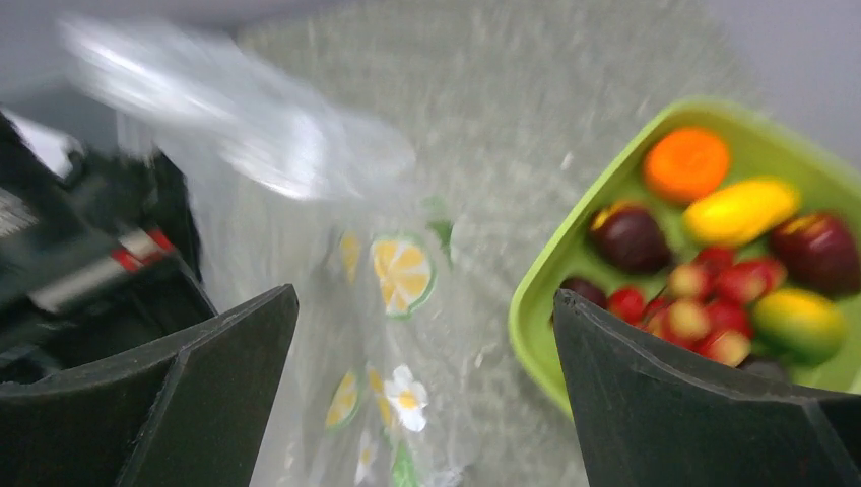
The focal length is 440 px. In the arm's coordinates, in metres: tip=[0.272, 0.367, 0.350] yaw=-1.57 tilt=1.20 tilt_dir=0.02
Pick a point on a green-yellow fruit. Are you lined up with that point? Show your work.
Green-yellow fruit: at (799, 322)
Where the gripper would land if lowered straight down: (447, 363)
Error right in the picture ≈ 0.328 m
Error up in the picture ≈ 0.033 m
Picture right, in the arm's axes = (cos(yaw), sin(yaw)) = (cos(-1.57), sin(-1.57)) = (0.001, -1.000)
Picture up, in the arm's axes = (-sin(yaw), cos(yaw)) = (1.000, 0.001)
Move = error right × picture right + error up × picture up = 0.328 × (0.001, -1.000) + 0.033 × (1.000, 0.001) = (0.033, -0.328) m
Goal = tip + move = (0.272, 0.367) + (0.033, -0.328) = (0.305, 0.039) m
Distance to move = √(0.033² + (-0.328)²) = 0.330 m
Lined up (within 0.02 m)? 0.330 ≥ 0.02, so no
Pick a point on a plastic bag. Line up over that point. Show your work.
Plastic bag: at (312, 218)
Where the gripper would land if lowered straight down: (447, 363)
Error right in the picture ≈ -0.161 m
Error up in the picture ≈ 0.166 m
Picture right, in the arm's axes = (cos(yaw), sin(yaw)) = (cos(-1.57), sin(-1.57)) = (0.001, -1.000)
Picture up, in the arm's axes = (-sin(yaw), cos(yaw)) = (1.000, 0.001)
Move = error right × picture right + error up × picture up = -0.161 × (0.001, -1.000) + 0.166 × (1.000, 0.001) = (0.166, 0.161) m
Goal = tip + move = (0.272, 0.367) + (0.166, 0.161) = (0.438, 0.528) m
Distance to move = √(0.166² + 0.161²) = 0.231 m
Lined up before the move (within 0.02 m)? 0.231 ≥ 0.02, so no
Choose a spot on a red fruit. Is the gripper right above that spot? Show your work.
Red fruit: at (625, 301)
Where the gripper would land if lowered straight down: (447, 363)
Error right in the picture ≈ 0.183 m
Error up in the picture ≈ 0.060 m
Picture right, in the arm's axes = (cos(yaw), sin(yaw)) = (cos(-1.57), sin(-1.57)) = (0.001, -1.000)
Picture up, in the arm's axes = (-sin(yaw), cos(yaw)) = (1.000, 0.001)
Move = error right × picture right + error up × picture up = 0.183 × (0.001, -1.000) + 0.060 × (1.000, 0.001) = (0.060, -0.183) m
Goal = tip + move = (0.272, 0.367) + (0.060, -0.183) = (0.332, 0.184) m
Distance to move = √(0.060² + (-0.183)²) = 0.193 m
Lined up (within 0.02 m)? 0.193 ≥ 0.02, so no
